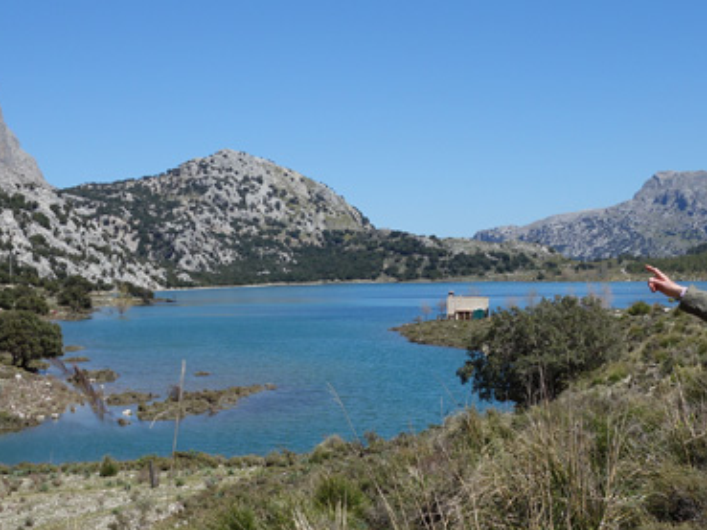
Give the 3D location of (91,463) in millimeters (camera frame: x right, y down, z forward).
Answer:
(-11373, 8633, 31021)

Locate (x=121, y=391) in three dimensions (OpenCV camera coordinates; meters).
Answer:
(-14.97, 8.18, 46.59)

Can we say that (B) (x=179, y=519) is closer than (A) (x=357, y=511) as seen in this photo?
No

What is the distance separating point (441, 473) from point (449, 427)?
11.0 ft

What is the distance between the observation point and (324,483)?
30.5 ft

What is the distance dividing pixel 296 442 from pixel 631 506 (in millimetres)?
31520

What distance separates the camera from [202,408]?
44.5 metres

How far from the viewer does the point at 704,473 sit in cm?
658

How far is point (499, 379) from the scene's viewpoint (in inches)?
1103

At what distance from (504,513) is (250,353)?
67.7m

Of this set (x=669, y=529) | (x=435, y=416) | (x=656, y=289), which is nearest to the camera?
(x=656, y=289)

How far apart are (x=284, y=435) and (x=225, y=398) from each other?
1013 centimetres

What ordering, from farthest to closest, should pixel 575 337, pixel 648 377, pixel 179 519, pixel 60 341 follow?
pixel 60 341, pixel 575 337, pixel 648 377, pixel 179 519

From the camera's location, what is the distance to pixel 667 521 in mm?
5765

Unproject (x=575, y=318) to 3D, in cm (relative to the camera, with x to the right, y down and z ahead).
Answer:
(787, 196, 2686)

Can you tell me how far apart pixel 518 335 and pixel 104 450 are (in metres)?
21.7

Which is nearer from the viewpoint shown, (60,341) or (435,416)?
(435,416)

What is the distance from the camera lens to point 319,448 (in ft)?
87.0

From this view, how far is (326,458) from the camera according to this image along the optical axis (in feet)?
80.4

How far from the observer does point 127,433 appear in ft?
135

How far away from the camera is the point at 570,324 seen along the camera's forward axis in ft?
87.5

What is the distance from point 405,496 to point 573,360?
62.3 ft

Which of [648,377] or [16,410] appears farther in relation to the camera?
[16,410]
